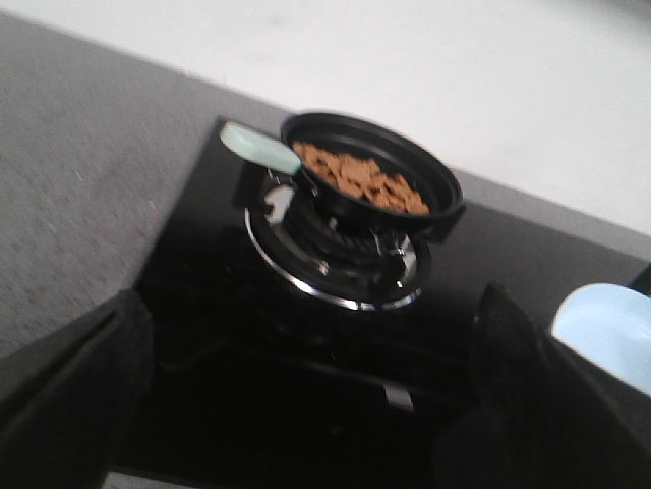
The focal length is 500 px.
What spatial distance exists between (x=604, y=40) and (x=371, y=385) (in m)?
0.526

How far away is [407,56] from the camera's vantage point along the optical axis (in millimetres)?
630

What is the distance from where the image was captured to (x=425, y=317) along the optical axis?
42.1 cm

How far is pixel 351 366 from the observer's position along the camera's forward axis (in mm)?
349

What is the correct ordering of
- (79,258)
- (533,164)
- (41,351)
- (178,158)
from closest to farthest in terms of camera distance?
(41,351) → (79,258) → (178,158) → (533,164)

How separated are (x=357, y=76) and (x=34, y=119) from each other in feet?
1.224

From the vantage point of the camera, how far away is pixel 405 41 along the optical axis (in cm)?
61.9

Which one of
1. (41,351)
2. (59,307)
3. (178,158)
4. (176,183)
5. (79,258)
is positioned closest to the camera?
(41,351)

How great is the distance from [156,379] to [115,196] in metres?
0.179

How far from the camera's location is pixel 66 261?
33.7cm

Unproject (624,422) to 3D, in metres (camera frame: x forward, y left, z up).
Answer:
(0.066, -0.039, -0.026)

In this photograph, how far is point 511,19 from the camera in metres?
0.600

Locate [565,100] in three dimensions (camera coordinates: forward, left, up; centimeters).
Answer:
(65.8, -31.2, 15.9)

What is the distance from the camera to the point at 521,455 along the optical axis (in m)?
0.086

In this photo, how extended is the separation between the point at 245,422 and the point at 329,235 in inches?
6.41

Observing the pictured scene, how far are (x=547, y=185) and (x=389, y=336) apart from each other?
471 millimetres

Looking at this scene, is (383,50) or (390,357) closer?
(390,357)

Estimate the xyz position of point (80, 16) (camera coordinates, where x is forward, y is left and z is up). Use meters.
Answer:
(0.607, 0.296, 0.247)

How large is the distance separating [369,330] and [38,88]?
0.394 metres

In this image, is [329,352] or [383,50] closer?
[329,352]

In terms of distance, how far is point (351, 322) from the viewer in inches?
15.10

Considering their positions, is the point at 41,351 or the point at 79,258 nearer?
the point at 41,351

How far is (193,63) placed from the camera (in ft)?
2.100
